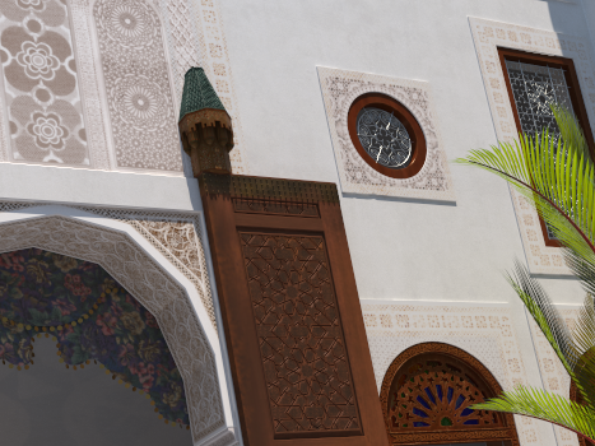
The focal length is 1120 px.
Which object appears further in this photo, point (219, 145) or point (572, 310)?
point (572, 310)

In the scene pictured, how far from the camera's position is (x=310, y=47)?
15.4 ft

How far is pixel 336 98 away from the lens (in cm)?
464

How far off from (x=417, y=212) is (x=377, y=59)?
0.69 m

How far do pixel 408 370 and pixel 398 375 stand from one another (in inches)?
2.7

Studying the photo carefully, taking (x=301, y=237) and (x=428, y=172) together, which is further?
(x=428, y=172)

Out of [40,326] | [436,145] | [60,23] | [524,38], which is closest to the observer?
[40,326]

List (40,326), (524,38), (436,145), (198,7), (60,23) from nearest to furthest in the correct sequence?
(40,326)
(60,23)
(198,7)
(436,145)
(524,38)

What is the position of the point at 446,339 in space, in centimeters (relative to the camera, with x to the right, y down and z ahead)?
(58, 45, 439)

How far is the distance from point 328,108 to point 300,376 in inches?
47.3

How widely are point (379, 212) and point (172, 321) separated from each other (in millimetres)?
1002

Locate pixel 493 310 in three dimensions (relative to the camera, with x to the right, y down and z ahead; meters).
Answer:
(0.79, 0.36, 4.59)

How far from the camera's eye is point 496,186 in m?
4.91

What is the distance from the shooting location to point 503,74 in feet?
17.2

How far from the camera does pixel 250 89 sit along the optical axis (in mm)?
4429

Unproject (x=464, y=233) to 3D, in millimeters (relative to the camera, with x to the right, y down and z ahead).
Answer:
(680, 52, 4697)

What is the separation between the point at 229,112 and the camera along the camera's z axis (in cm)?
432

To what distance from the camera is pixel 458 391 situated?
434cm

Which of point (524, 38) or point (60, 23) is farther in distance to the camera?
point (524, 38)

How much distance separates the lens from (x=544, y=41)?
5.48 meters

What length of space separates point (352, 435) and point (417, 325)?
2.06 ft

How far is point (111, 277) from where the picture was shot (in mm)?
4065

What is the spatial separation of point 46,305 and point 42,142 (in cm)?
55
